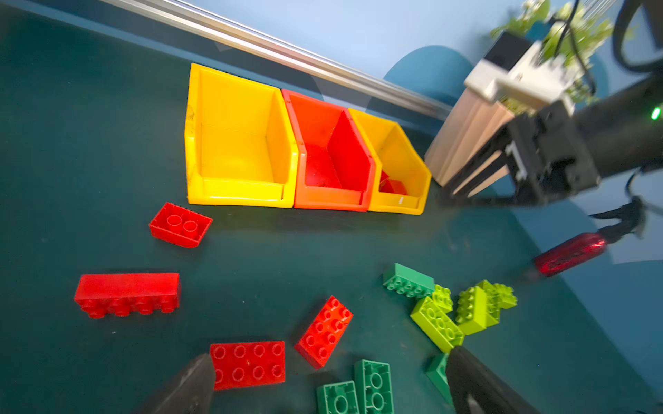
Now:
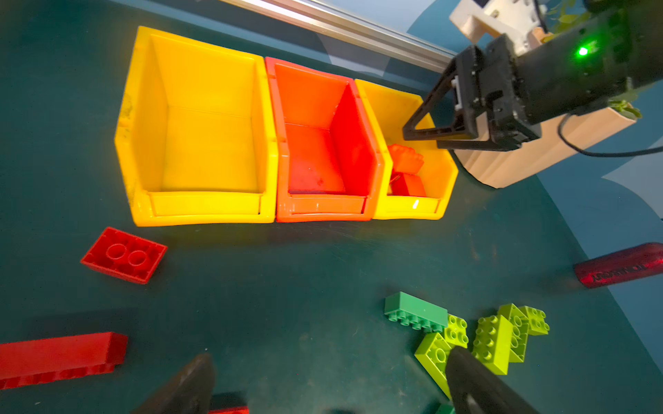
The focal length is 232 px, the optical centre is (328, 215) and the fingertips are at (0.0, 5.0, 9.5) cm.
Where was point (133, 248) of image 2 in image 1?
[187, 219]
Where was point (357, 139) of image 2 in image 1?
[352, 150]
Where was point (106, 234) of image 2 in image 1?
[166, 207]
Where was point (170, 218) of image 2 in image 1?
[215, 198]
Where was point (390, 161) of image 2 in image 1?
[379, 163]
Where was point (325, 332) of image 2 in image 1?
[337, 295]
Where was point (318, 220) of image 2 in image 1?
[326, 208]
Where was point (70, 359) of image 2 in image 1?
[150, 289]
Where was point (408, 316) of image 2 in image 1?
[403, 282]
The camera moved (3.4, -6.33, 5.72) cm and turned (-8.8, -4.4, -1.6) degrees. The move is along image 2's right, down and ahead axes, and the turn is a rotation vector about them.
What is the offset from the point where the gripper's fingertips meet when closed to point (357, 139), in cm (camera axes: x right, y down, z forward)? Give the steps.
In image 1: (352, 150)
Lens distortion: small
With the camera's turn undone = (352, 150) rotated by (8.8, 4.4, 1.6) degrees = (375, 109)
Parallax in y = 109 − 139 = -30 px
Pixels from centre = 109 − 215 = -106 px
Depth = (focal length × move down − pixels from centre × move ahead) / parallax = (232 × (-6.33) − (-106) × 5.72) / (-30) = (-1468.56 − (-606.32)) / (-30) = -862.24 / (-30) = 28.7 cm
Right of the camera ≈ 3.6 cm
Down from the camera ≈ -8.8 cm
Offset = (right, down, depth) − fingertips = (3.6, -8.8, 28.7) − (0.0, 5.0, 9.5) = (3.6, -13.8, 19.2) cm
Is that point where the fingertips would close? no
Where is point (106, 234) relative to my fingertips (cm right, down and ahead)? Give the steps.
In image 1: (166, 207)
Lens distortion: small
With the camera's turn undone = (166, 207) rotated by (8.8, 4.4, 1.6) degrees = (189, 168)
Parallax in x = 189 − 106 = 83 px
Pixels from centre = 189 − 328 = -139 px
Depth = (focal length × move right − pixels from centre × move ahead) / parallax = (232 × 3.4 − (-139) × 5.72) / 83 = (788.8 − (-795.08)) / 83 = 1583.88 / 83 = 19.1 cm
Right of the camera ≈ -18.4 cm
Down from the camera ≈ 1.4 cm
Offset = (right, down, depth) − fingertips = (-18.4, 1.4, 19.1) − (0.0, 5.0, 9.5) = (-18.4, -3.6, 9.6) cm
Is that point where the fingertips would close? no
